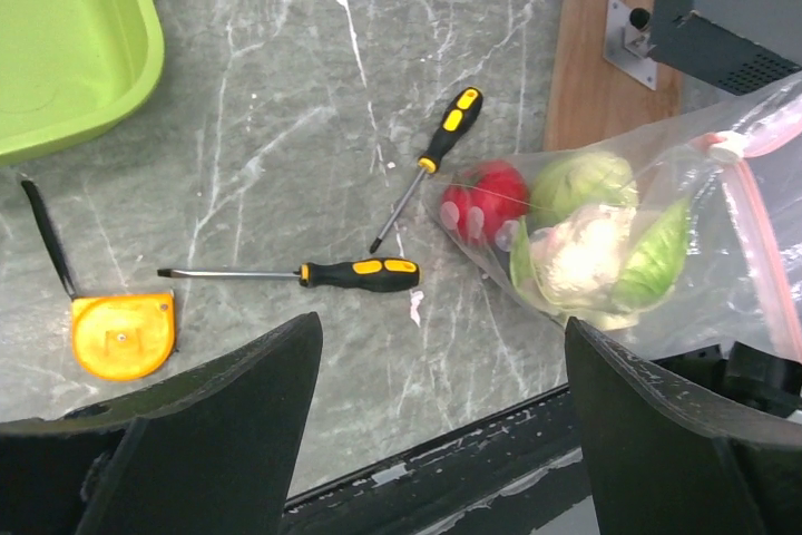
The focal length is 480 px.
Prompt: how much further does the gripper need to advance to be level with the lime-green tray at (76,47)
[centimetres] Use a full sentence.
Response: In the pointing direction, the distance still to close between the jaws and the lime-green tray at (76,47) is 24.6 centimeters.

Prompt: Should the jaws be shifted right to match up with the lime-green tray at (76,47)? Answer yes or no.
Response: no

